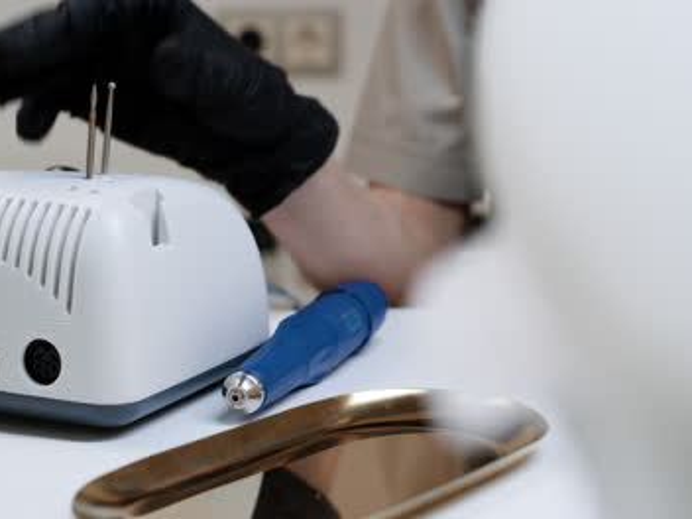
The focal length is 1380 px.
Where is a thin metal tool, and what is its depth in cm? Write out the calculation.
Location: (91, 132)
Edge pixels: (89, 177), (95, 85)
Span in the image = √((95 − 89)² + (177 − 85)²) = 92 px
True span ≈ 3.7 cm
Distance = focal length × true span / span in the image = 1380 × 3.7 / 92 = 55.5 cm
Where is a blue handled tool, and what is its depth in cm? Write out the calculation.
Location: (307, 345)
Edge pixels: (229, 403), (382, 291)
Span in the image = √((382 − 229)² + (403 − 291)²) = 190 px
True span ≈ 7.7 cm
Distance = focal length × true span / span in the image = 1380 × 7.7 / 190 = 55.9 cm
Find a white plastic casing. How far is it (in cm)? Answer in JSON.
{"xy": [52, 278], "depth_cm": 49.3}
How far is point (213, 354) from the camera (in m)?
0.540
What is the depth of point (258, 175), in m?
0.668
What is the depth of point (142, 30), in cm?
59.0
